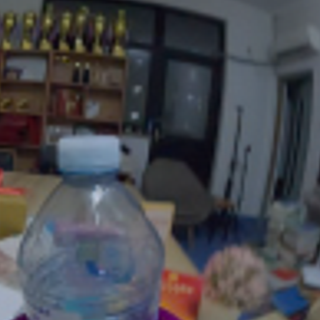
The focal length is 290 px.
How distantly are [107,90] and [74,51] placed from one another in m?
0.605

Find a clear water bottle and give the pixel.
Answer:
(90, 288)

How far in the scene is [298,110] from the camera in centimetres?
353.5

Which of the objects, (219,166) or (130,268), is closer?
(130,268)

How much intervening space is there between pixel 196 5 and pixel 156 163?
2.232m

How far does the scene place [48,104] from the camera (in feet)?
9.768

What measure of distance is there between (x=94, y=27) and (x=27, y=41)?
785mm

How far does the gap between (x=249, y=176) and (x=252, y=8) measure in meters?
2.464

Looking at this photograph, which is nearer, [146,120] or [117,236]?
[117,236]

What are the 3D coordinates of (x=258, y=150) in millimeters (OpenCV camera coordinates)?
(1448, -170, 4011)

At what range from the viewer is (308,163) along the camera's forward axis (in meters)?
2.992

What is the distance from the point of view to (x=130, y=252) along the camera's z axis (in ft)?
0.284

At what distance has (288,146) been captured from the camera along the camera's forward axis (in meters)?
3.824

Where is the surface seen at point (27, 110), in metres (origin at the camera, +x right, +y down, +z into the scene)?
(-1.474, -0.601, 3.024)

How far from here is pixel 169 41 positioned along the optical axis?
11.605ft

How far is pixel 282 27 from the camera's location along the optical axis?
3.473 metres

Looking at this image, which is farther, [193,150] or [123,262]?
[193,150]

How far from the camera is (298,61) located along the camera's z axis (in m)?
3.160
